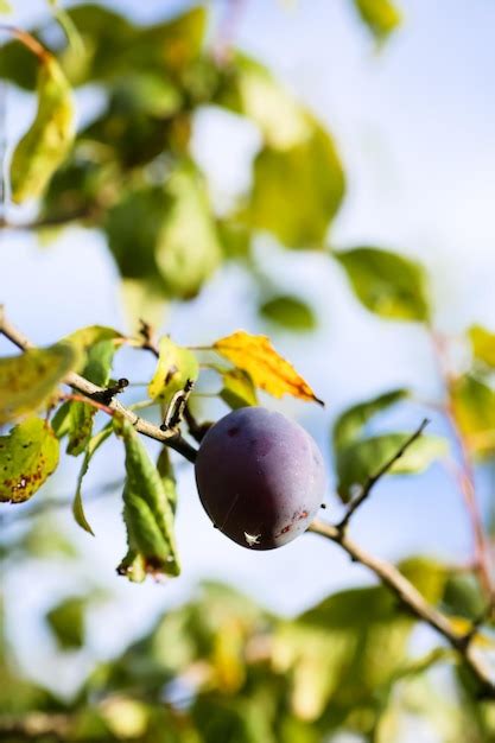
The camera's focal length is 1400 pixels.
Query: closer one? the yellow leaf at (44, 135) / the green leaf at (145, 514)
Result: The green leaf, by the look of it.
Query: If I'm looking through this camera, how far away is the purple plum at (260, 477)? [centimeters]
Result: That's 40.2 centimeters.
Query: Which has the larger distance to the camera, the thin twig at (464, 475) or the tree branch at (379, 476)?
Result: the thin twig
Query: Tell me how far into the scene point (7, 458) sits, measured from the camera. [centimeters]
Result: That's 40.9 centimeters.
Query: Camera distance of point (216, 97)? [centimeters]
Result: Point (216, 97) sits about 73.7 centimeters away.
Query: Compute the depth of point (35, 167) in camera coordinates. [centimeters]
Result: The camera is 52.2 centimeters from point (35, 167).
